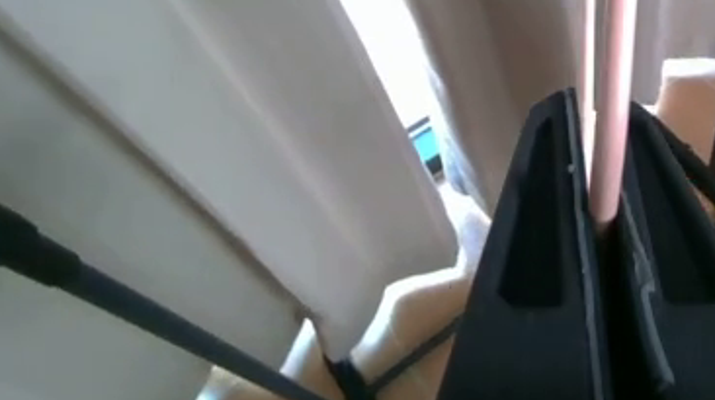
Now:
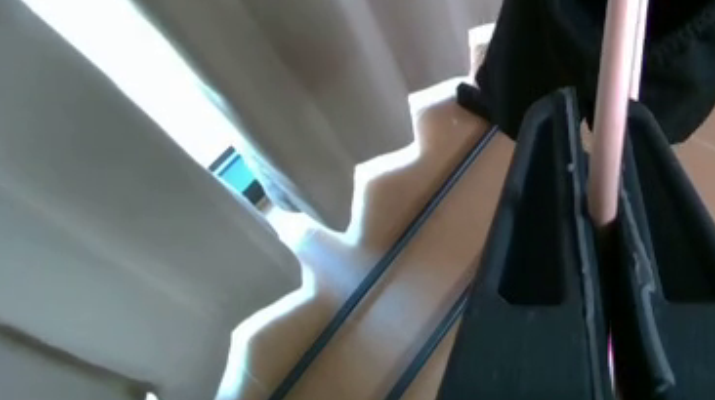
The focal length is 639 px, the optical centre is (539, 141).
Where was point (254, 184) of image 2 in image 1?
[437, 157]
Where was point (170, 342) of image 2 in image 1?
[339, 283]
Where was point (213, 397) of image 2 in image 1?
[358, 341]
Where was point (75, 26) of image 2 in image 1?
out of view
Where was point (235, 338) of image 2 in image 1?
[387, 294]
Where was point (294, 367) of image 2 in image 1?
[430, 337]
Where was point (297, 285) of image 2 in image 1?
[452, 264]
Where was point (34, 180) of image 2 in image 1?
[284, 121]
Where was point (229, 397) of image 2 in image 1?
[370, 345]
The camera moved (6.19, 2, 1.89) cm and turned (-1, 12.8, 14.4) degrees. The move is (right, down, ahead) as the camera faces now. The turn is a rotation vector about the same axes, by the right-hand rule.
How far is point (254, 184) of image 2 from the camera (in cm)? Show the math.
Match in image 1: (437, 157)
Lens distortion: small
Without the rotation = (437, 157) rotated by (1, -12.8, -14.4) degrees = (291, 192)
Shift in x = 291 - 254 = 37 px
Pixels from centre = 291 - 539 = -248 px
Depth = (focal length * move right - pixels from centre * move ahead) / shift = (639 * 6.19 - (-248) * 1.89) / 37 = (3955.41 - (-468.72)) / 37 = 4424.13 / 37 = 119.6 cm
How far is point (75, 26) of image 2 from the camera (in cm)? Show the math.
Match in image 1: out of view, so can't triangulate
Estimated depth ~ 62.5 cm
